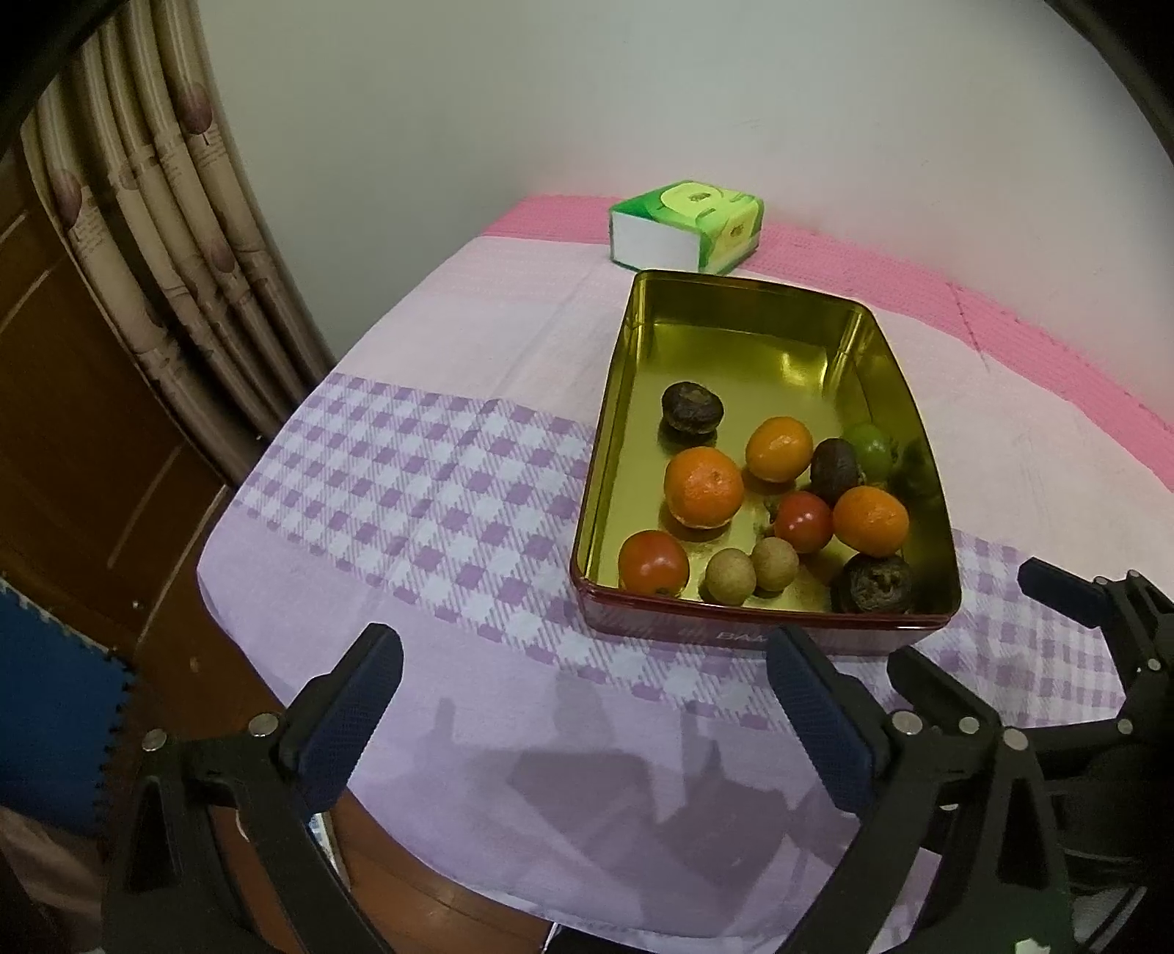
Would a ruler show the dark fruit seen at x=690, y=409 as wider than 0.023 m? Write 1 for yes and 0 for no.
1
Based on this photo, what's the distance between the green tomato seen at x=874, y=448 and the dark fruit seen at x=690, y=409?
Estimated: 0.108 m.
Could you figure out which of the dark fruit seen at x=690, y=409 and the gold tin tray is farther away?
I'd go with the gold tin tray.
